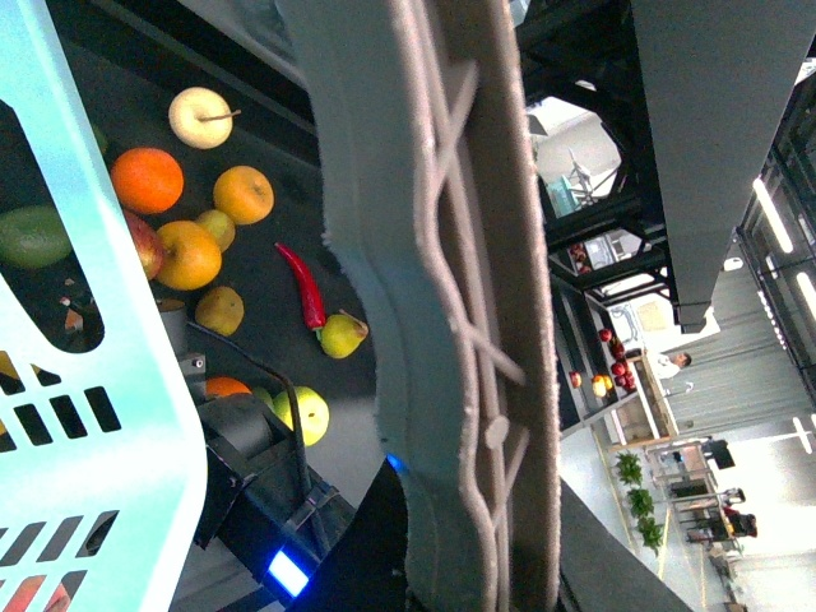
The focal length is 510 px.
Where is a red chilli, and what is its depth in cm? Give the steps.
Location: (305, 287)
Opposite edges: (290, 248), (320, 327)
Span in the image = sqrt((320 - 290)^2 + (327 - 248)^2) = 85 px
True span: about 13.6 cm
Depth = focal length * true span / span in the image = 510 * 13.6 / 85 = 81.6 cm
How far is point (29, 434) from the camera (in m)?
0.24
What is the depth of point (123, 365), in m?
0.22
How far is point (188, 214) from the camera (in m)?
0.67
